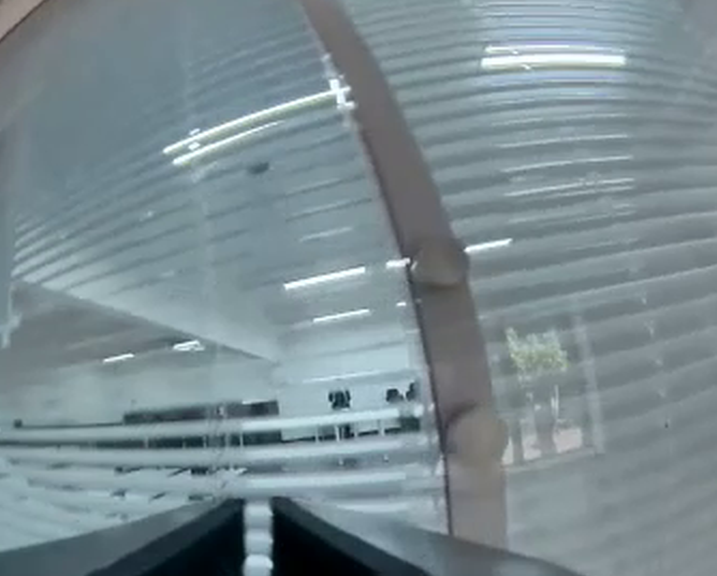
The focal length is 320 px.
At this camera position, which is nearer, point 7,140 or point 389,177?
point 389,177

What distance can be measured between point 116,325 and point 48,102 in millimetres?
506

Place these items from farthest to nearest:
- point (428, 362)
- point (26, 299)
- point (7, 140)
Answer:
point (7, 140), point (26, 299), point (428, 362)

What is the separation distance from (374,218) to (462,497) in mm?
191

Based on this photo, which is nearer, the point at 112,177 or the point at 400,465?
the point at 400,465

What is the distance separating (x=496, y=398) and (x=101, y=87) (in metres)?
0.596

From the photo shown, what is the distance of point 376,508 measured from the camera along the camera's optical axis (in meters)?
0.188

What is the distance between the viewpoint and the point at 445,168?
250mm

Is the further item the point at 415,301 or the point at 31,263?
the point at 31,263

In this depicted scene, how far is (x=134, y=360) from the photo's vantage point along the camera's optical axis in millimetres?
229

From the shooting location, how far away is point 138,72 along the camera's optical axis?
347mm

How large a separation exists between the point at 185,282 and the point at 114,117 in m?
0.283

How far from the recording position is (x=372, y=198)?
0.252 meters

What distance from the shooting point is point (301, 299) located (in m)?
0.233

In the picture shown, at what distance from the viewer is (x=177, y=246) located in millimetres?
256

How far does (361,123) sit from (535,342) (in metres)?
0.194

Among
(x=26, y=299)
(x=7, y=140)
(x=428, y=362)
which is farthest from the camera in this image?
(x=7, y=140)

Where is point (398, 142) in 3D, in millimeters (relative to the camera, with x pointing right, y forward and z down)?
(31, 236, -103)

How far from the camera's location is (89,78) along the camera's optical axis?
1.211ft

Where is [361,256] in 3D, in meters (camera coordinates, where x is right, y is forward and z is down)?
(0.003, 0.239, -0.022)

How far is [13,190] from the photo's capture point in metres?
0.319

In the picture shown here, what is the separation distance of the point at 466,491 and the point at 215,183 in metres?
0.300

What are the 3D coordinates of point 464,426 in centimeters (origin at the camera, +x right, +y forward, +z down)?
(6.1, 17.2, 7.3)
